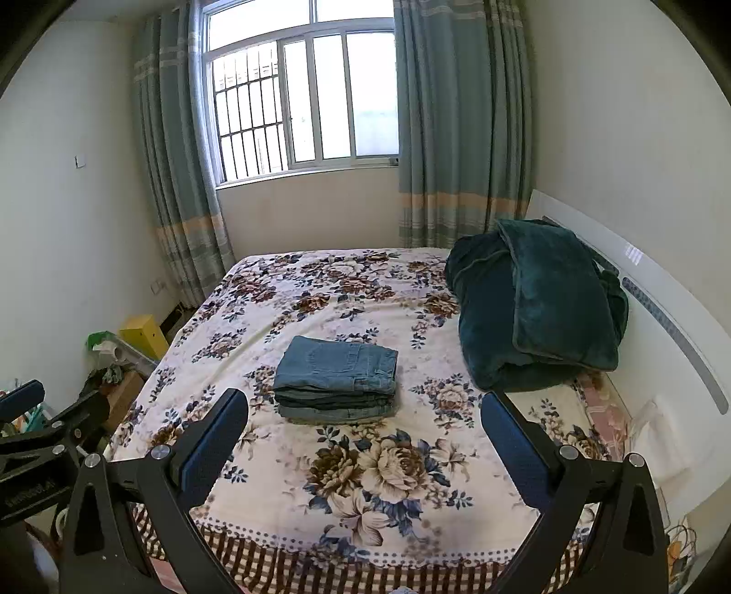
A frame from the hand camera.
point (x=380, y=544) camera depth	453 mm
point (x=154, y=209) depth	1612 mm
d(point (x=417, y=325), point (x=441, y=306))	162 mm
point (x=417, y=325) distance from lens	1069 mm
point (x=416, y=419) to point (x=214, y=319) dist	986 mm
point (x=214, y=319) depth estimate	1178 mm
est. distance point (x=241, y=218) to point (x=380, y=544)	1992 mm
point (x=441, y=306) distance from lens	1148 mm
